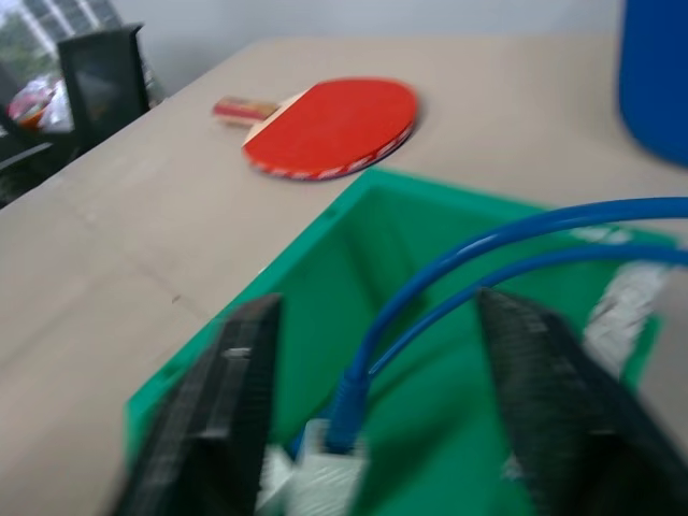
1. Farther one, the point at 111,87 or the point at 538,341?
The point at 111,87.
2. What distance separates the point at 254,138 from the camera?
0.426m.
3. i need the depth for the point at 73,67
0.924m.
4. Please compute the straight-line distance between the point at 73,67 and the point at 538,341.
1.136m.
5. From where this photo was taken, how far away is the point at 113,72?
0.844m.
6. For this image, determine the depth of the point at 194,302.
0.293m.
